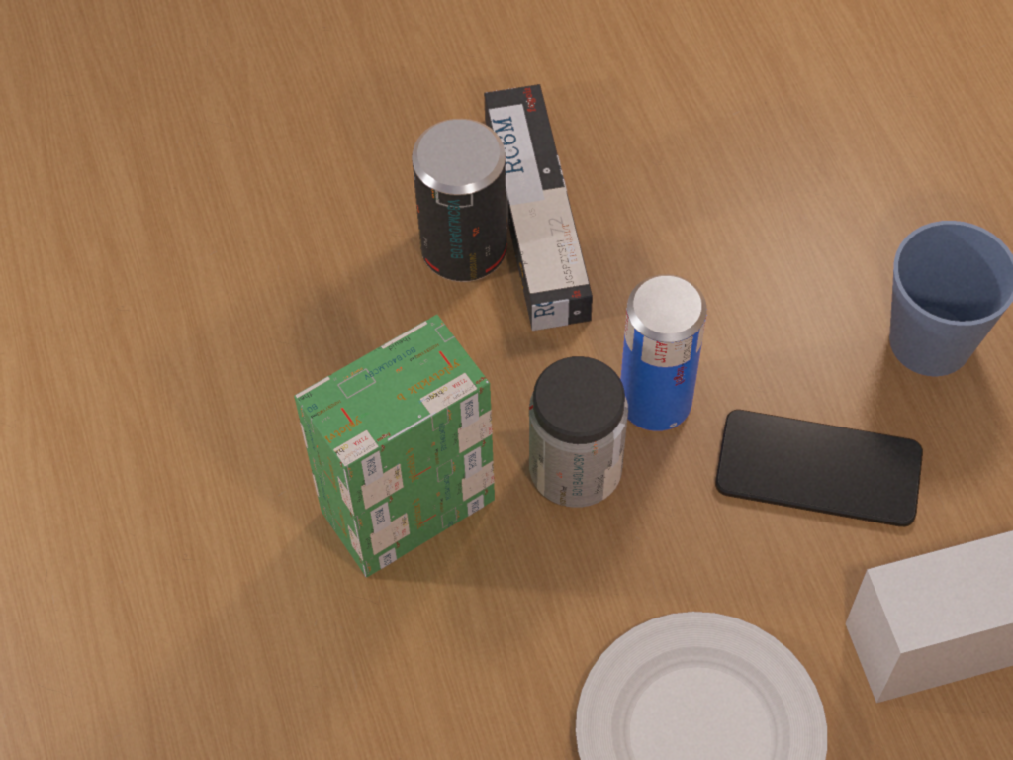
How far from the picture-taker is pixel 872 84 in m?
1.461

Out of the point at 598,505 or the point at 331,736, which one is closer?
the point at 331,736

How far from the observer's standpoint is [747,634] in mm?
1217

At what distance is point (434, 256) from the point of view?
1352 mm

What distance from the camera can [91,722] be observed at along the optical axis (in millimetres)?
1206

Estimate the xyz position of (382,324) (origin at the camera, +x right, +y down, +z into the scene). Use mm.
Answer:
(-93, -42, 1356)

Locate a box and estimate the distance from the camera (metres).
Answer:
[400,443], 1.127 metres

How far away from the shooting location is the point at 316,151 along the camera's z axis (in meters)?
1.435

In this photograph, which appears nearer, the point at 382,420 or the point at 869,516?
the point at 382,420

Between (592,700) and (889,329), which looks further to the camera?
(889,329)

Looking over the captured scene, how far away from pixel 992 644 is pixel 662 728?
0.220 metres

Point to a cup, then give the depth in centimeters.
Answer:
(947, 288), 133.4 centimeters

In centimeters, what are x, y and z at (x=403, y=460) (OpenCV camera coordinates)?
(-6.5, 5.1, 114.7)

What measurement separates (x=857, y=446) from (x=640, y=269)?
0.215 m

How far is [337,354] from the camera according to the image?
1343mm

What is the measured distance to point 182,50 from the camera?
1487mm

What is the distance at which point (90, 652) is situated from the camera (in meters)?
1.231

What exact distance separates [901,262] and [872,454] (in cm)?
13.7

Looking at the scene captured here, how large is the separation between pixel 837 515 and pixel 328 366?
0.383 m
